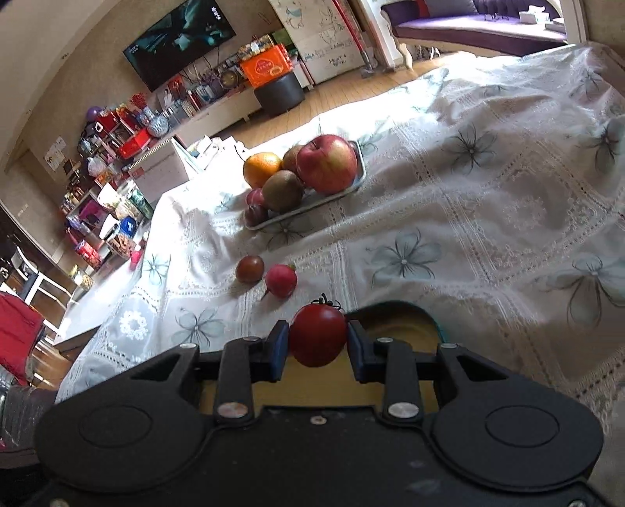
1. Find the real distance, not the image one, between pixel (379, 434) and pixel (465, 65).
about 80.6 cm
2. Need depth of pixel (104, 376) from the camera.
about 27.8 cm
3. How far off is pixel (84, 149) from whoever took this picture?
about 273.8 cm
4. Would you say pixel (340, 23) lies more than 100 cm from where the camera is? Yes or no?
yes
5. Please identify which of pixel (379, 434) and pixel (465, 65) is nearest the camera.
pixel (379, 434)
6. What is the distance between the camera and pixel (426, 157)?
about 33.3 cm
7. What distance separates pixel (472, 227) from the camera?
about 25.7 cm
